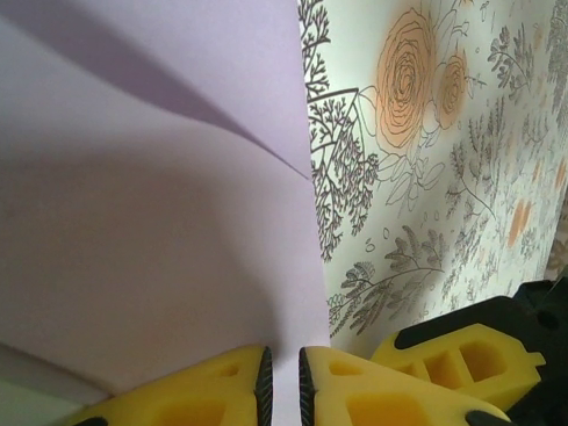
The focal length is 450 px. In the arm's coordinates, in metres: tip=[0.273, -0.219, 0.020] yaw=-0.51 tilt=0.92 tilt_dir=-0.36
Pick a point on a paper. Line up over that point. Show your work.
Paper: pixel (110, 211)
Going straight down, the gripper lands at: (261, 354)
Error right in the picture ≈ -0.030 m
Error up in the picture ≈ 0.041 m
Picture right, in the arm's axes = (cos(yaw), sin(yaw)) = (cos(-0.51), sin(-0.51)) = (0.873, -0.488)
Picture up, in the arm's axes = (-sin(yaw), cos(yaw)) = (0.488, 0.873)
Move = error right × picture right + error up × picture up = -0.030 × (0.873, -0.488) + 0.041 × (0.488, 0.873) = (-0.006, 0.050) m
New position = tip + move = (0.273, -0.219) + (-0.006, 0.050) = (0.267, -0.169) m
Length of the move = √((-0.006)² + 0.050²) = 0.050 m
Already lined up (within 0.02 m)? 0.050 ≥ 0.02, so no
